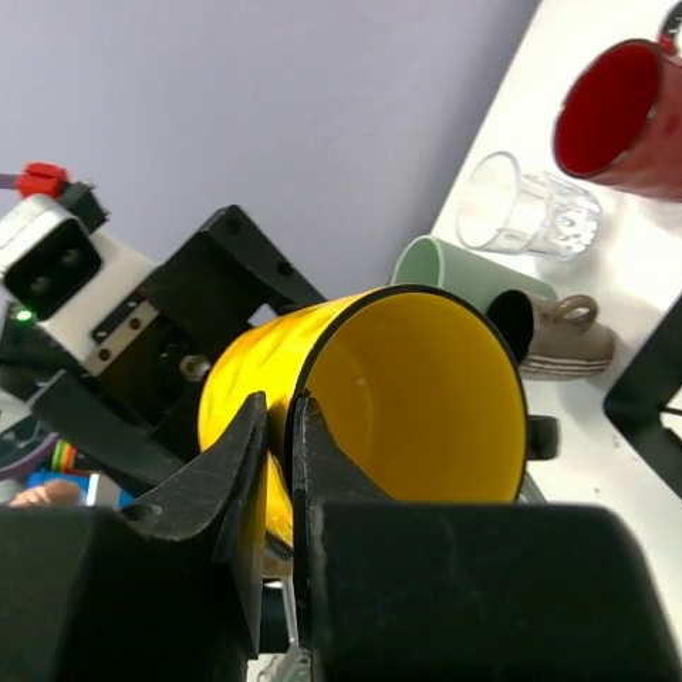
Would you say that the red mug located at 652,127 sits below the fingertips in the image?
No.

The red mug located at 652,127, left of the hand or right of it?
Confirmed: right.

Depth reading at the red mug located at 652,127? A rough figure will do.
Somewhere near 33 cm.

